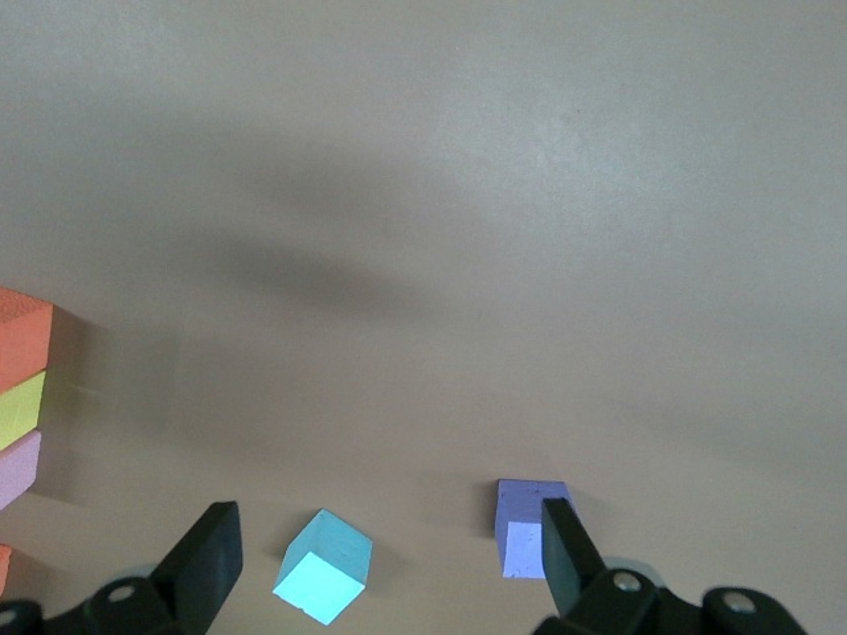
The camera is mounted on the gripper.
Which of the image's two halves, left or right, should you print if you want the orange block at (24,316) in the print?
left
Scanning the image right to left, which of the orange block at (24,316) or the light blue block at (322,576) would the arm reach last?
the orange block
Is the purple block at (519,496)'s pixel column index in the image higher than the light blue block at (322,576)'s?
yes
